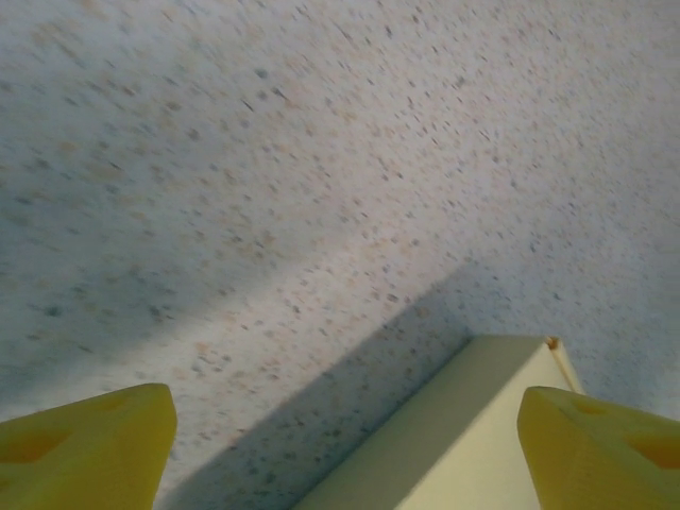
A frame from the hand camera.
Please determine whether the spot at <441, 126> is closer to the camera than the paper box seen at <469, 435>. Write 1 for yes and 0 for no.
0

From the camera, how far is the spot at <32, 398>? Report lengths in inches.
4.6 in

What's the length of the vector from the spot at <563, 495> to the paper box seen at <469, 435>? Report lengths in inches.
2.5 in

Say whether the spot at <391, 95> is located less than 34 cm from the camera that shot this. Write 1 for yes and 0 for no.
1

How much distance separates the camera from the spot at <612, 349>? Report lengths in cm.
25.2 cm

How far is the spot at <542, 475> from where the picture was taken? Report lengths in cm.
8.3 cm

